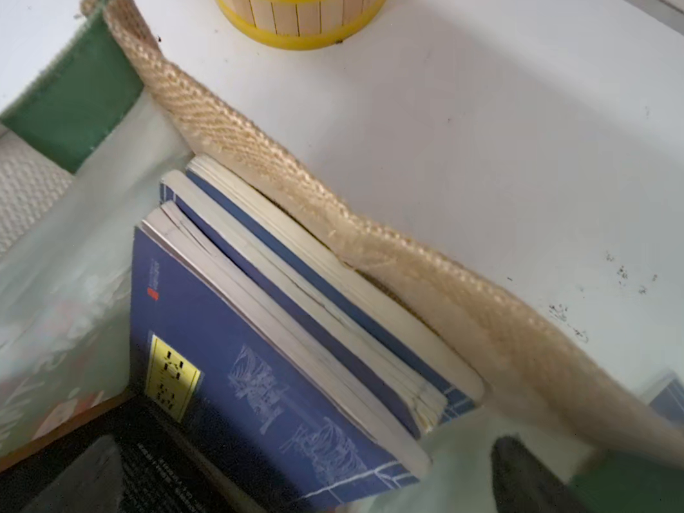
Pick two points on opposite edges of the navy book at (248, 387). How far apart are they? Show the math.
Actual size ≈ 13.1 cm
Edge pixels: (132, 275), (362, 497)
Size in the image = √((362 − 132)² + (497 − 275)²) = 320 px
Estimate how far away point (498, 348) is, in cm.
11.3
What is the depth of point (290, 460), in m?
0.207
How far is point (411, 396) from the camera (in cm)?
14.6
